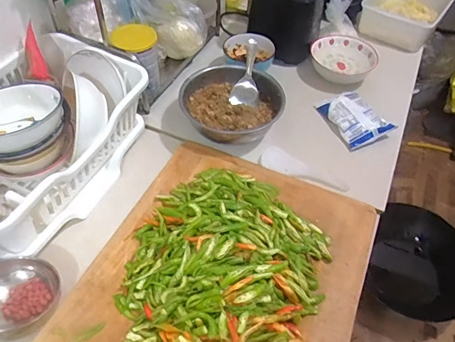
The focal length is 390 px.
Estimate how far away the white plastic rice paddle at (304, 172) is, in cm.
85.3
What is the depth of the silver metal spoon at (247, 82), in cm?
95.9
